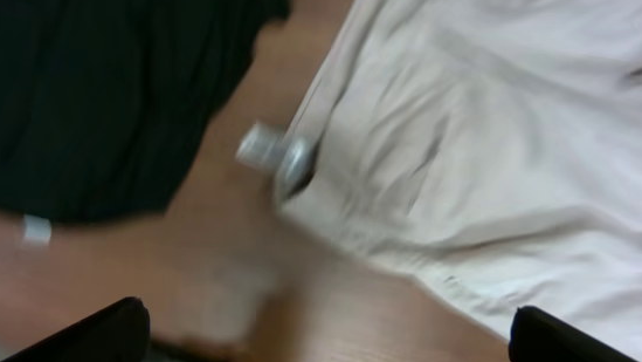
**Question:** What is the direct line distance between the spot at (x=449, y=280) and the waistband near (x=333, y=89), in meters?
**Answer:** 0.231 m

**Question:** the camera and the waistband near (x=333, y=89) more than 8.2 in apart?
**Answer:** yep

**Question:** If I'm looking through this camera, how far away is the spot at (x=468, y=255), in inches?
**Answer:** 15.3 in

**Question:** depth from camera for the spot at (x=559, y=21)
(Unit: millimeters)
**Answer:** 363 mm

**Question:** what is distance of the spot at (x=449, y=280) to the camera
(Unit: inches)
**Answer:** 15.5 in

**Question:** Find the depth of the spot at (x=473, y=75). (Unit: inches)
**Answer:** 14.7 in

